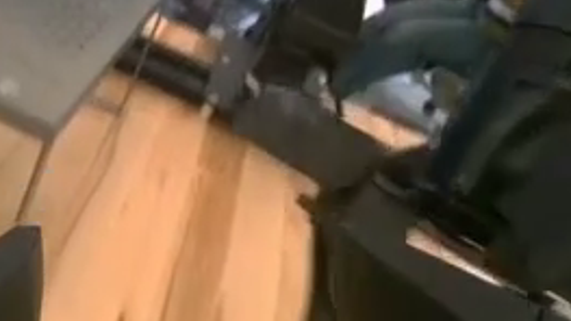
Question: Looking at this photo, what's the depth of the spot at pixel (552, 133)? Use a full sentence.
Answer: The spot at pixel (552, 133) sits 0.239 metres from the camera.

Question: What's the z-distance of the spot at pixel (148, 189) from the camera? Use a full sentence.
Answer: The depth of the spot at pixel (148, 189) is 0.568 metres.

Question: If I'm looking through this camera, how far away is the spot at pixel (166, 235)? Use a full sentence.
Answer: The picture puts the spot at pixel (166, 235) at a depth of 0.533 metres.

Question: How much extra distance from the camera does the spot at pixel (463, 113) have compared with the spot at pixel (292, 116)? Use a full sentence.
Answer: From the viewpoint, the spot at pixel (463, 113) is farther than the spot at pixel (292, 116) by approximately 0.034 metres.

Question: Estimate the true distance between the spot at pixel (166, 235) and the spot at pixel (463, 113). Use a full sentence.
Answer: The segment joining the spot at pixel (166, 235) and the spot at pixel (463, 113) has a length of 0.320 metres.

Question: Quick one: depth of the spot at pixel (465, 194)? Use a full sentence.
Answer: Seen from the camera, the spot at pixel (465, 194) lies at a depth of 0.243 metres.

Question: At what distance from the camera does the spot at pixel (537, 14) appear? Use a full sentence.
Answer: Seen from the camera, the spot at pixel (537, 14) lies at a depth of 0.258 metres.

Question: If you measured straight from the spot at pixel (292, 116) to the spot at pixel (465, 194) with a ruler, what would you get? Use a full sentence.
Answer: As the crow flies, the spot at pixel (292, 116) to the spot at pixel (465, 194) is 0.062 metres.

